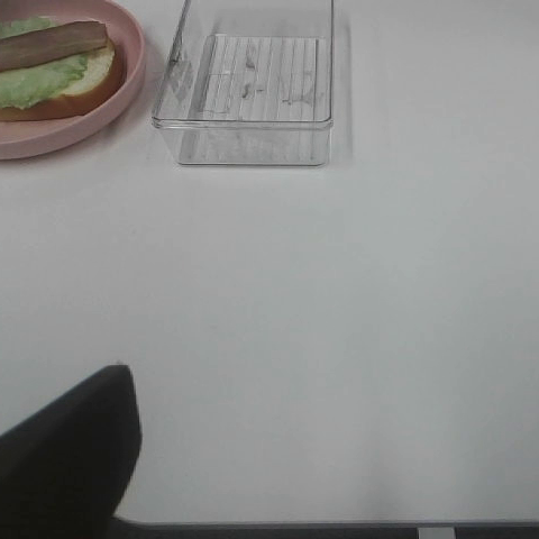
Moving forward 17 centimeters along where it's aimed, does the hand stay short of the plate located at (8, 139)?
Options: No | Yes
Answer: Yes
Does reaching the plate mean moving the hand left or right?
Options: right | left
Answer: left
